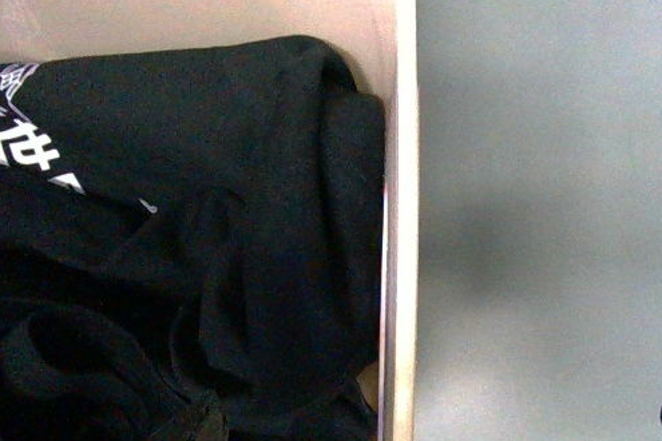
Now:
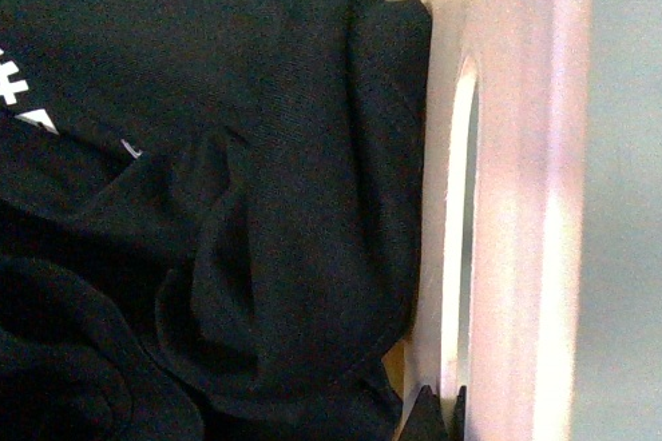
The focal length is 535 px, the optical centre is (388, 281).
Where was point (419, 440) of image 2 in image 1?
on the gripper
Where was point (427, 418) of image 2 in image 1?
on the gripper
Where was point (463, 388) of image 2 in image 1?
moved
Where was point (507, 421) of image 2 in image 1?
moved
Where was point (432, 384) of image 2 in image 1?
moved
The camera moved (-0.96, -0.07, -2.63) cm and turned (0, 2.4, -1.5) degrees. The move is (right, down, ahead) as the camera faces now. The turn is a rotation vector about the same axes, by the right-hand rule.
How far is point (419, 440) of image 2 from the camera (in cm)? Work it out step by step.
Same point in image 1: it moves with the camera, so can't triangulate
Estimated depth: about 7.7 cm
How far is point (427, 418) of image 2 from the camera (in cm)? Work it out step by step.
Same point in image 1: it moves with the camera, so can't triangulate
Estimated depth: about 8.1 cm
